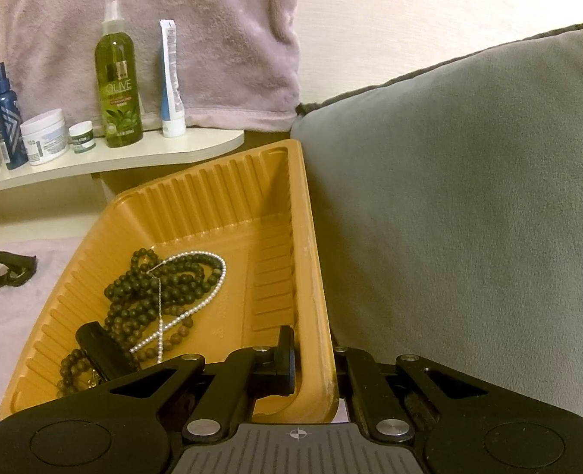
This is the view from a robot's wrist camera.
[request] So is the point at (x=159, y=225) further from the camera than 30 inches, would you say? Reply YES or NO.
[reply] NO.
[request] Is the point at (x=316, y=36) further back in the scene than the point at (x=315, y=389)? Reply YES or NO.
[reply] YES.
[request] Any idea how far the point at (x=519, y=337) is from the point at (x=316, y=36)?
[reply] 15.1 inches.
[request] Is the point at (x=519, y=337) further back in the scene than the point at (x=128, y=218)? Reply YES or NO.
[reply] NO.
[request] Which is the closer of the two, the point at (x=336, y=331) or the point at (x=203, y=203)?
[reply] The point at (x=336, y=331).
[request] Distance of the point at (x=203, y=203) relative to the point at (x=128, y=218)?
[reply] 3.3 inches.
[request] Tell me the distance between the point at (x=159, y=225) and the point at (x=315, y=389).
[reply] 10.8 inches.
